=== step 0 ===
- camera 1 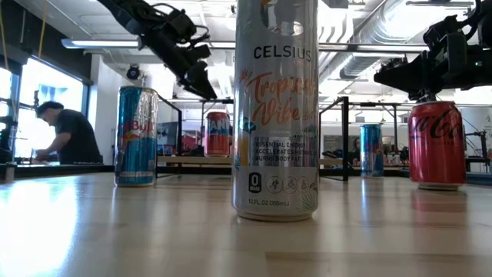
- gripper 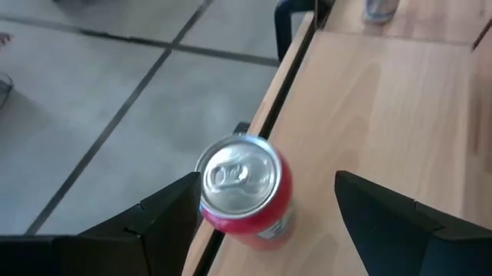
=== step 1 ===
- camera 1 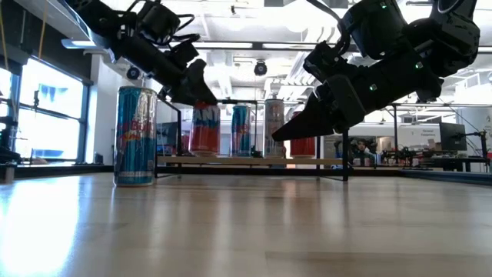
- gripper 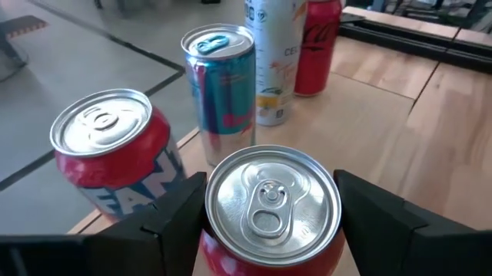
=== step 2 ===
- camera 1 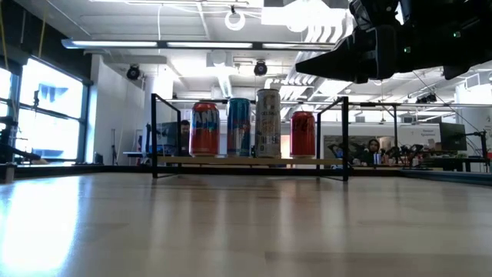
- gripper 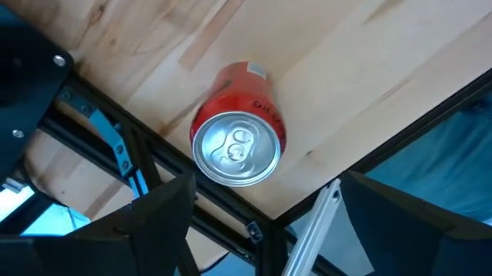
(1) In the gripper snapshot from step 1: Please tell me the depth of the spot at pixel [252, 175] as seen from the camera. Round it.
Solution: 0.1 meters
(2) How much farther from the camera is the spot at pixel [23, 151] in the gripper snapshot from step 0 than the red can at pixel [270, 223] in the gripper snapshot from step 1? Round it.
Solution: 1.6 meters
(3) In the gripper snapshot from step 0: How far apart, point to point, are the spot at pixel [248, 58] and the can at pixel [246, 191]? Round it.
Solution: 1.6 meters
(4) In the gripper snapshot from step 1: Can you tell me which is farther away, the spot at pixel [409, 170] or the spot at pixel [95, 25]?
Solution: the spot at pixel [95, 25]
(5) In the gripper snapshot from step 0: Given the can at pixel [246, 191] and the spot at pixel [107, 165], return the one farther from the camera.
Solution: the spot at pixel [107, 165]
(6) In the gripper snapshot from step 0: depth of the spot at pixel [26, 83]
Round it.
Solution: 2.1 meters
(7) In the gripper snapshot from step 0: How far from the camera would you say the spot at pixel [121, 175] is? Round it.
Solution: 1.4 meters
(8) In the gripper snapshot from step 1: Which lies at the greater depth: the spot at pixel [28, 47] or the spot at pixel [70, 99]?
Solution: the spot at pixel [28, 47]
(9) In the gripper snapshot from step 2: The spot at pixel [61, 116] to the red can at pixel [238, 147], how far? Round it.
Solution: 0.2 meters
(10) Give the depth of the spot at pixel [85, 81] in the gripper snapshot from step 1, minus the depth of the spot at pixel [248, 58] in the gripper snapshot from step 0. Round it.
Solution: 0.3 meters
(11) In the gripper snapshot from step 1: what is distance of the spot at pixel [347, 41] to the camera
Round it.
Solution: 0.5 meters
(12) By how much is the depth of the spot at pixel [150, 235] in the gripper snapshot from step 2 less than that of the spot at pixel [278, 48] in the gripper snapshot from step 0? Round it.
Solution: 0.5 meters
